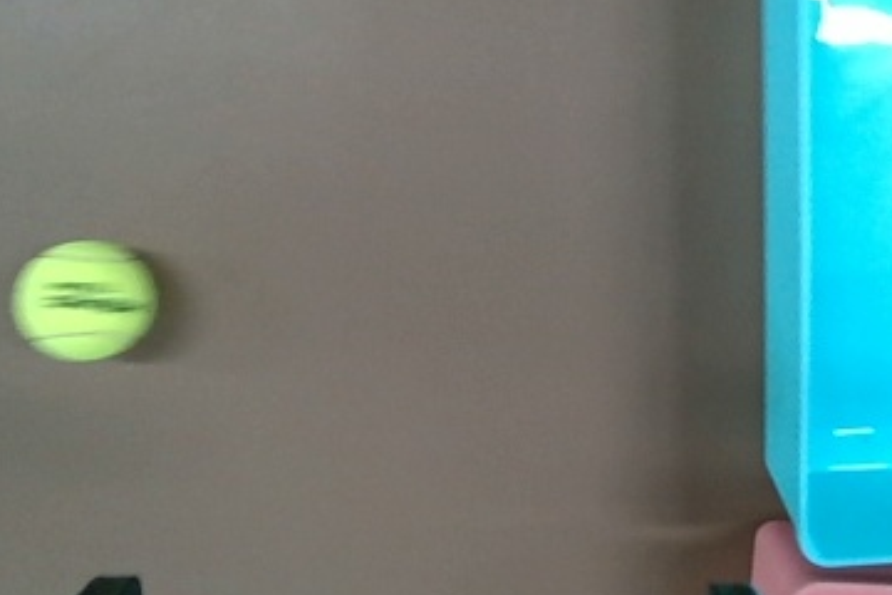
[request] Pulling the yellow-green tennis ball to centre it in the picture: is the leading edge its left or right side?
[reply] Right.
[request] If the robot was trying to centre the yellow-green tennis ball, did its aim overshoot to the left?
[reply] No.
